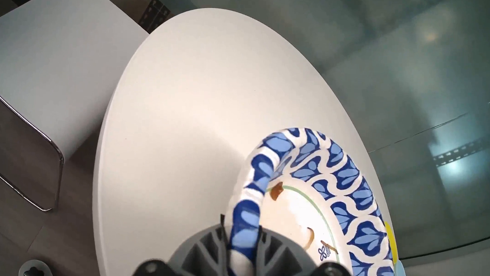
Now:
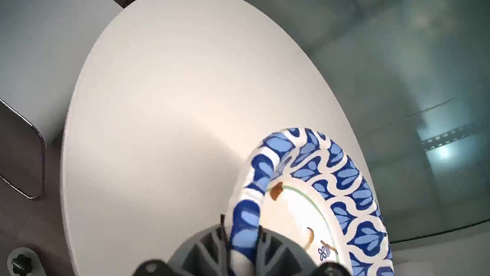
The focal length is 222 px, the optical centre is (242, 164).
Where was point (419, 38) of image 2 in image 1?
[430, 54]
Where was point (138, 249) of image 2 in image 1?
hidden
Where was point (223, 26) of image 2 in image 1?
[240, 48]
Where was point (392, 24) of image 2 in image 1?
[403, 42]
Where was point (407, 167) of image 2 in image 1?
[419, 182]
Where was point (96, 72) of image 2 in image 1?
[125, 95]
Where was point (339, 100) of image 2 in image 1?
[350, 116]
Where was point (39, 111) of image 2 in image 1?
[58, 127]
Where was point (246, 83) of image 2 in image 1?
[264, 103]
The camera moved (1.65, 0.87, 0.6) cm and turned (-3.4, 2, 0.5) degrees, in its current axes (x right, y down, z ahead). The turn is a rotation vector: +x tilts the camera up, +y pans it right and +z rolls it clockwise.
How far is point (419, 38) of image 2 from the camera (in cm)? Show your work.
Same point in image 1: (430, 54)
Lens distortion: too large to triangulate
Depth: about 62.9 cm
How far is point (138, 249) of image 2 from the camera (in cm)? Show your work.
Same point in image 1: hidden, so can't triangulate
Depth: about 17.2 cm
